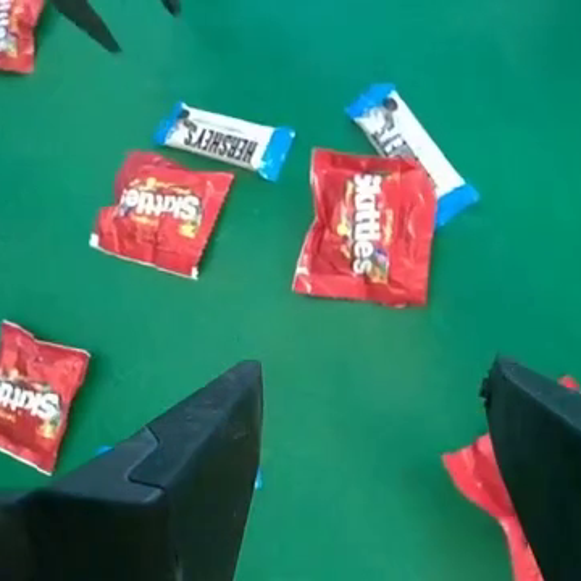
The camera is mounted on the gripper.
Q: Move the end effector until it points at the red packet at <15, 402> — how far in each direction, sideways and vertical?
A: left: 20 cm and down: 11 cm
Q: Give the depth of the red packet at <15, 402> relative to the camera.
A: 31 cm
